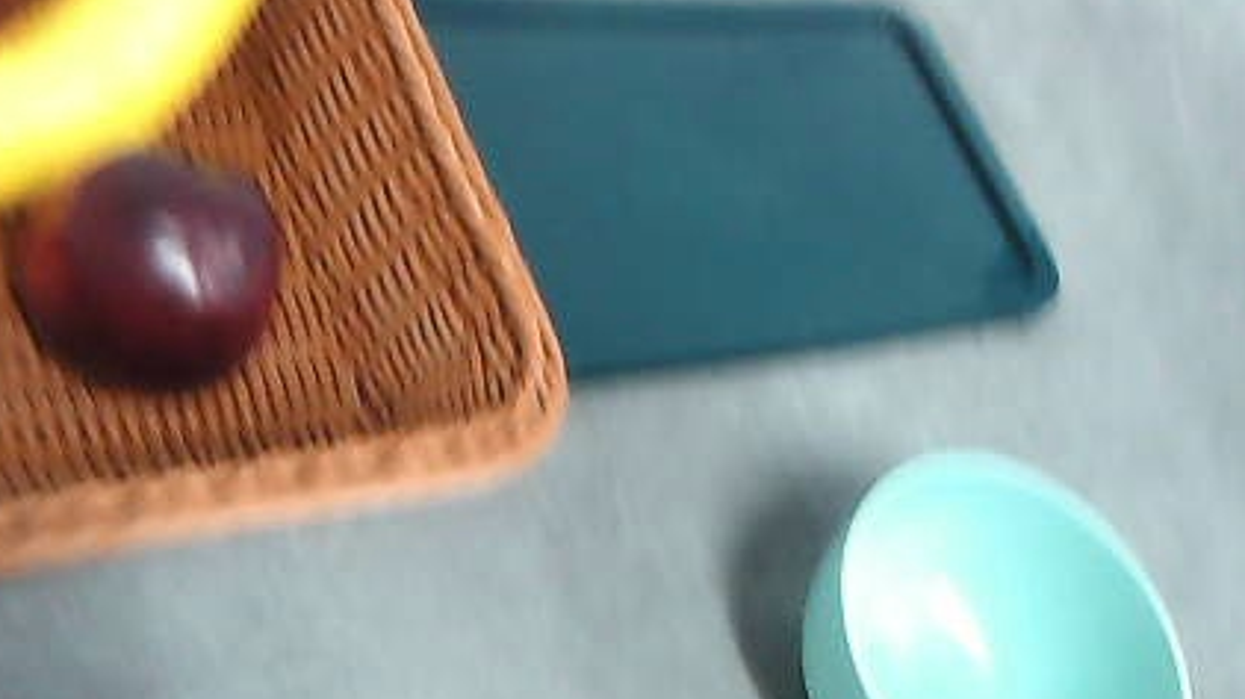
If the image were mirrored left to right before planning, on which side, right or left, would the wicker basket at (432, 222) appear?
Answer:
right
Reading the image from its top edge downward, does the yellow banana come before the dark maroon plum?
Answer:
yes
